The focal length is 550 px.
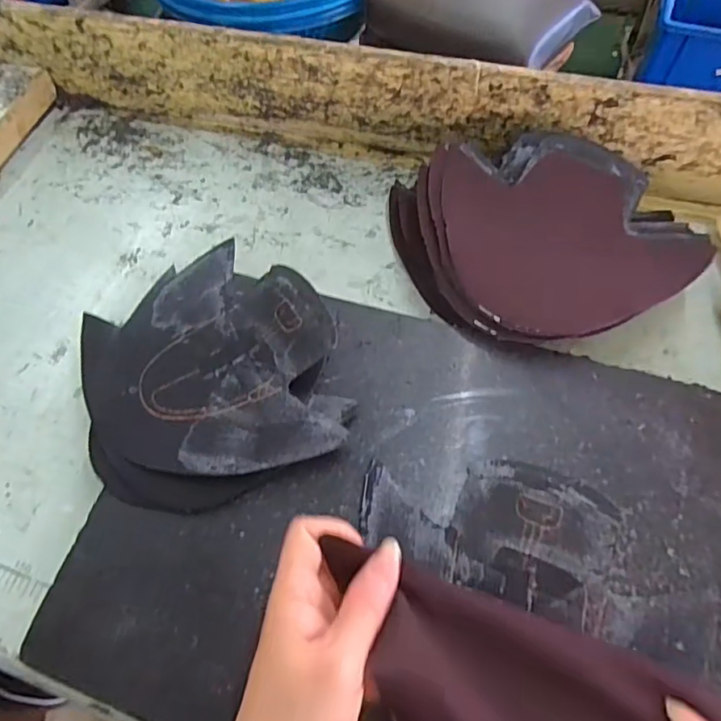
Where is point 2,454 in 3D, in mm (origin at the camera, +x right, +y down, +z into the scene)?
(-280, 73, 409)

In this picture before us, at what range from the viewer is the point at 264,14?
101.0 cm

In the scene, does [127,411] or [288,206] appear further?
[288,206]

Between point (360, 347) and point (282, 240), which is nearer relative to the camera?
point (360, 347)

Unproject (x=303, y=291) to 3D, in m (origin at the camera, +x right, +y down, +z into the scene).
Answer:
(-0.044, -0.053, 0.405)

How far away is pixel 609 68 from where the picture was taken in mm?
1870

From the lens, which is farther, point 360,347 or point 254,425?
point 360,347

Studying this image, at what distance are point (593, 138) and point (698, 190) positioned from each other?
11.9cm

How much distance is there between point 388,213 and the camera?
1.741ft

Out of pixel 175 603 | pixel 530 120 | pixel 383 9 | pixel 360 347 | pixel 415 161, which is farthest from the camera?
pixel 383 9

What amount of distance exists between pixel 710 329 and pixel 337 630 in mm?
395

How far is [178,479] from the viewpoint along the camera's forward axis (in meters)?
0.370

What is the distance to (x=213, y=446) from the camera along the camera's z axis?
37.3 cm

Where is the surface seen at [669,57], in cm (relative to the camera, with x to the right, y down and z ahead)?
(67.2, -66.8, 121.1)

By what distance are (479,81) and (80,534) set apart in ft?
1.557

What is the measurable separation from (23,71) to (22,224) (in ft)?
0.693

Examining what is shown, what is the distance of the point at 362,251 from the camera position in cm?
51.0

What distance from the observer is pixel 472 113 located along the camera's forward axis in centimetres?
50.4

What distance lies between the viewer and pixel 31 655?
32.7cm

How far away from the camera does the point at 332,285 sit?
0.484m

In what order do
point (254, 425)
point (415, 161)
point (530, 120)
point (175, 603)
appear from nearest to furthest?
1. point (175, 603)
2. point (254, 425)
3. point (530, 120)
4. point (415, 161)

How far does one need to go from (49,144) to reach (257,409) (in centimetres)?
43.8

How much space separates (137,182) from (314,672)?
19.31 inches
